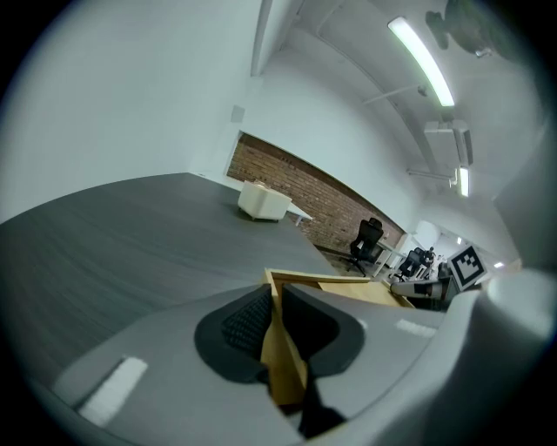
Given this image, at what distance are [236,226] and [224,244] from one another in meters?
0.115

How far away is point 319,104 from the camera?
1505mm

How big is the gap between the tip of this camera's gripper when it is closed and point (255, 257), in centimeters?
18.7

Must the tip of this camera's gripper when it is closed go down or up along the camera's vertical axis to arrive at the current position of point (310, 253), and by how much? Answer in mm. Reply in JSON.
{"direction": "down", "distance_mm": 57}

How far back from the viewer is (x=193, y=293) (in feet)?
0.469

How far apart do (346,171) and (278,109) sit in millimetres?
1431

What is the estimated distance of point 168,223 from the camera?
0.805ft

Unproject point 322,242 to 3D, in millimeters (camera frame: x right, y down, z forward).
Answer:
(956, 431, 2542)

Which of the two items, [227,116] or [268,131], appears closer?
[227,116]

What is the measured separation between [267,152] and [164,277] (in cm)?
194.3

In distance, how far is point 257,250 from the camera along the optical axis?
31.8 centimetres

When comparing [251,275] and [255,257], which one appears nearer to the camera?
[251,275]

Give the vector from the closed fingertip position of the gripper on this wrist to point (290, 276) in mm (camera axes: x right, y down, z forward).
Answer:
(8, 6, 24)

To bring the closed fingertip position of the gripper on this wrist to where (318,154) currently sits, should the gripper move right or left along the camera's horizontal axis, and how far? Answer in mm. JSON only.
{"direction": "right", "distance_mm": 639}

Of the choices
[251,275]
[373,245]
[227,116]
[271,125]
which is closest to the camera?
[251,275]

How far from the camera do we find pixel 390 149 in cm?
199.4

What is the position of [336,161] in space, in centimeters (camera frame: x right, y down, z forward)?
(98.3, -95.4, 189.0)

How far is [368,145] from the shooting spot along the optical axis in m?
1.886

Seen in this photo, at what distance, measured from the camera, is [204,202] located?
456 millimetres

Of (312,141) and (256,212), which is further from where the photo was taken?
(312,141)

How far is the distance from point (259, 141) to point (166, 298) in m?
1.985

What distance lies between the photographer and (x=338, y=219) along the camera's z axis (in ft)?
7.984

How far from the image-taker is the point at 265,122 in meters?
1.492

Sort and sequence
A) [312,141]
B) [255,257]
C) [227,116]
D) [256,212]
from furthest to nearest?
1. [312,141]
2. [227,116]
3. [256,212]
4. [255,257]

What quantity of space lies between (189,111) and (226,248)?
77.6cm

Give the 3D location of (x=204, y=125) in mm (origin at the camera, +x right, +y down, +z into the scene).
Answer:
(-517, -707, 783)

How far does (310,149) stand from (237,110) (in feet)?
3.640
